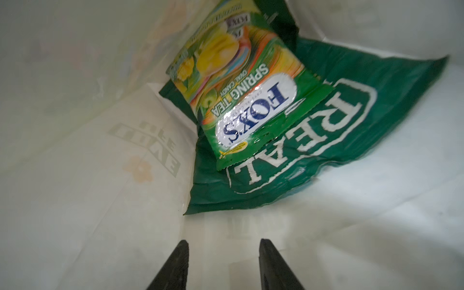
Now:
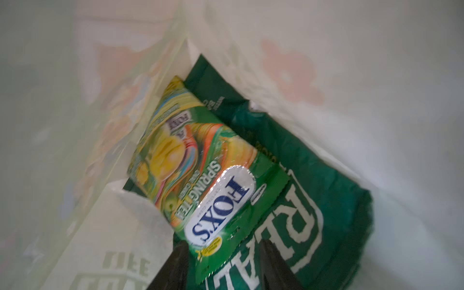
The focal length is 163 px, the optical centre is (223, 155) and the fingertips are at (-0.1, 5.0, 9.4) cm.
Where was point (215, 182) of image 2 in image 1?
[259, 85]
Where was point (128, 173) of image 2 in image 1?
[168, 72]
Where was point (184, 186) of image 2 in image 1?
[228, 84]
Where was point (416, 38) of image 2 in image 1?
out of view
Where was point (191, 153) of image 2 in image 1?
[243, 53]
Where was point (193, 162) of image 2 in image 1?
[243, 62]
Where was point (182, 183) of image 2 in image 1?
[226, 80]
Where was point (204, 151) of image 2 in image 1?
[256, 54]
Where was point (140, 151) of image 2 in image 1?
[189, 48]
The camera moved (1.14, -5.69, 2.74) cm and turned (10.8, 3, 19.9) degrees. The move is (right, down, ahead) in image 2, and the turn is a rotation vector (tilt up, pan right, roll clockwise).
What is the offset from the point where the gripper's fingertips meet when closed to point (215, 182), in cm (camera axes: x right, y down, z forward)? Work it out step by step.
In image 1: (259, 85)
Lens distortion: small, but non-square pixels can throw off triangulation
Depth by eye ≈ 15.3 cm
Right of the camera ≈ -0.8 cm
Down from the camera ≈ 2.3 cm
Offset = (right, down, depth) − fingertips = (-0.8, 2.3, 15.3) − (-0.1, 5.0, 9.4) = (-0.7, -2.7, 5.9) cm
Is that point where the fingertips would close? no
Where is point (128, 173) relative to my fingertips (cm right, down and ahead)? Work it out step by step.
In image 1: (168, 72)
Lens distortion: small, but non-square pixels can throw off triangulation
Depth by eye ≈ 21.7 cm
Right of the camera ≈ -12.7 cm
Down from the camera ≈ 2.1 cm
Offset = (right, down, depth) − fingertips = (-12.7, 2.1, 21.7) − (-0.1, 5.0, 9.4) = (-12.6, -2.9, 12.3) cm
Is that point where the fingertips would close? no
